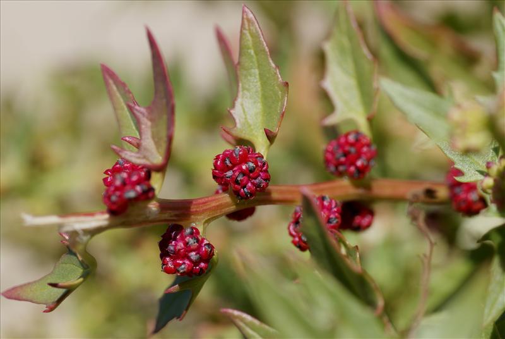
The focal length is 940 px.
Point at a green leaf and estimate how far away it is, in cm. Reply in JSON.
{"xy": [257, 90], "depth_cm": 16.5}
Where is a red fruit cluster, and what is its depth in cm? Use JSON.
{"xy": [242, 171], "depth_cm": 15.5}
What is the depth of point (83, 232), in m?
0.14
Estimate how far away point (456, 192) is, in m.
0.18
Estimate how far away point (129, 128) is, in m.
0.17
